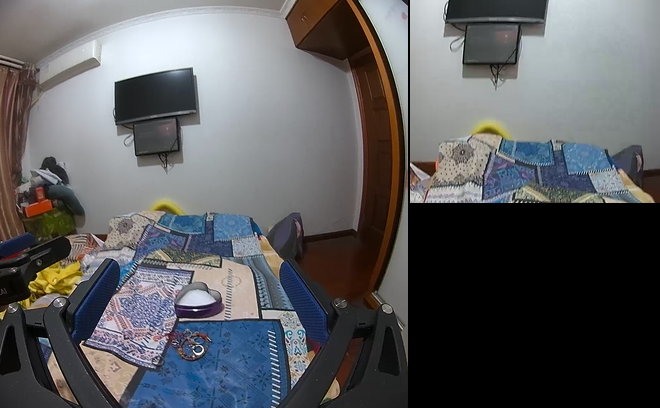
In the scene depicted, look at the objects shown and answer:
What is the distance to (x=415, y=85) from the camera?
1.55 meters

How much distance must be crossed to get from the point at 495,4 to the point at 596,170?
129.7cm

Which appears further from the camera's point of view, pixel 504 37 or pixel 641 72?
pixel 641 72

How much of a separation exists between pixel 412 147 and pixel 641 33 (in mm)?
2127

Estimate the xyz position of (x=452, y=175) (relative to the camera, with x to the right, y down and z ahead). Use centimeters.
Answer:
(-30.9, 24.2, 71.1)

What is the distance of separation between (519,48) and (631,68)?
0.91 m

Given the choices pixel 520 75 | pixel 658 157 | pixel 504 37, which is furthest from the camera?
pixel 658 157

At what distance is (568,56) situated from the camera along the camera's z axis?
63.88 inches

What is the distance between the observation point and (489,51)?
1495 mm

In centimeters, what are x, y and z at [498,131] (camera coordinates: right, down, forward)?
(-28.2, 21.8, 163.9)

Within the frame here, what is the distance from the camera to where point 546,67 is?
63.82 inches

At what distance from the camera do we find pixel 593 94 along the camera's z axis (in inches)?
65.97

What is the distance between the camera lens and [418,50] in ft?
4.98

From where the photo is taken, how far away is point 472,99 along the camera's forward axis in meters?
1.60

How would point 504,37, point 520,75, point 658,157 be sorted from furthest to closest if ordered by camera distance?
point 658,157 → point 520,75 → point 504,37

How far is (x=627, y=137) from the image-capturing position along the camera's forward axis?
5.755 feet

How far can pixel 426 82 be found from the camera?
1554 millimetres

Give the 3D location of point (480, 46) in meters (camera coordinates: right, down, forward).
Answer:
(-0.397, -0.398, 1.487)

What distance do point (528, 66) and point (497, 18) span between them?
0.43 metres

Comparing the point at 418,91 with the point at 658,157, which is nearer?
the point at 418,91

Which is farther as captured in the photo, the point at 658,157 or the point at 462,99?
the point at 658,157

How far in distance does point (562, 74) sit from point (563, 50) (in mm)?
182

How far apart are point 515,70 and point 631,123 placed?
1065 millimetres
